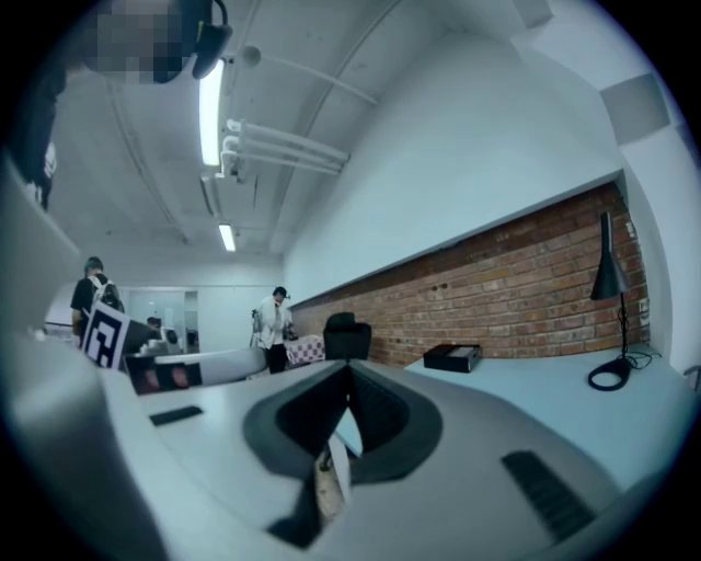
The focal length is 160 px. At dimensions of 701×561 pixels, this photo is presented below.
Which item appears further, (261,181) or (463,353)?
(261,181)

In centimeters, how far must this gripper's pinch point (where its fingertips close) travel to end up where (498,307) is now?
91.2

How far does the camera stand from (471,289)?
0.767m

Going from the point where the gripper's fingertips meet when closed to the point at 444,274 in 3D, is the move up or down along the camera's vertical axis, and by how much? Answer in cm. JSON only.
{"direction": "up", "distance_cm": 8.3}

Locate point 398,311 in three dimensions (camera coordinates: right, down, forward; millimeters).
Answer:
(355, 248, 1216)

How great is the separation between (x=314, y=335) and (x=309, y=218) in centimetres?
197.6

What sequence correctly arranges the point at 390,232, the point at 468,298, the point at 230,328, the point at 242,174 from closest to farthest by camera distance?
the point at 468,298 → the point at 390,232 → the point at 242,174 → the point at 230,328

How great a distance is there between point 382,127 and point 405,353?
1890 millimetres

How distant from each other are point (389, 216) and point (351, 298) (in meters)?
0.985

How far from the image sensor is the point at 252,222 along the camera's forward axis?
319.0cm

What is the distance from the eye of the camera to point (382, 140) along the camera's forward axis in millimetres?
1129

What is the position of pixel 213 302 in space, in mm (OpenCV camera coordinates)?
(-3514, 598, 3408)

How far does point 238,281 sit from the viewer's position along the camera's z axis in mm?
3849

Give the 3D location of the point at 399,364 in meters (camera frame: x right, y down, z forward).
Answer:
(0.372, 0.667, 1.176)

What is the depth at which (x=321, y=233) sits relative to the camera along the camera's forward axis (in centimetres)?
214.0

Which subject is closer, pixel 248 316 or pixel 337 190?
pixel 337 190

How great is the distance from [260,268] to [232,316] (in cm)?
145.1

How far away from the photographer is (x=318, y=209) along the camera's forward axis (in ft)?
7.438

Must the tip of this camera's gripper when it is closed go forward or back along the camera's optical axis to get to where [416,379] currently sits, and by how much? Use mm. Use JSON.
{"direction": "back", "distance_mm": 23}

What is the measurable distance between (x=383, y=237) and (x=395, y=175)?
1.503ft

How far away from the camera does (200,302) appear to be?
10.684ft

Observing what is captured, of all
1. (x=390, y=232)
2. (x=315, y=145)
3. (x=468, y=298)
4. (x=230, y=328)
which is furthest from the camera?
(x=230, y=328)

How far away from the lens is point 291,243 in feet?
11.983

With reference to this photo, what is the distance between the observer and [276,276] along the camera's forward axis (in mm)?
4372

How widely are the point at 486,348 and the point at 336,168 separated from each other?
6.989 feet

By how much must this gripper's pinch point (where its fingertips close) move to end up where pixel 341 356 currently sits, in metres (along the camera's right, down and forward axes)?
(-0.084, 0.614, 1.227)

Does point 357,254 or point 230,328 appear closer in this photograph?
point 357,254
